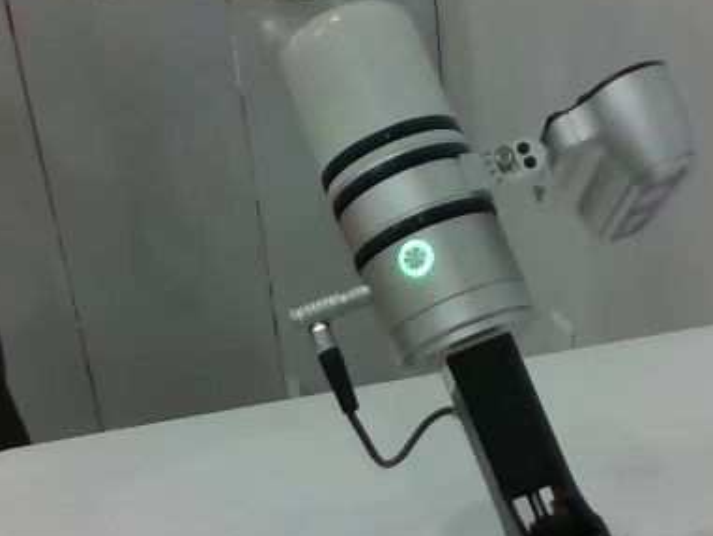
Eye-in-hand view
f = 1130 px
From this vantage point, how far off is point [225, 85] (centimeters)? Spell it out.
One hundred eighty-seven centimetres
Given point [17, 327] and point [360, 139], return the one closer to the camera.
Point [360, 139]
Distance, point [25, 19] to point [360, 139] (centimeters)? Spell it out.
One hundred fifty-two centimetres
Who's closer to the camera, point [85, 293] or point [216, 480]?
Point [216, 480]
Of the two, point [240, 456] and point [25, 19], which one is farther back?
Point [25, 19]
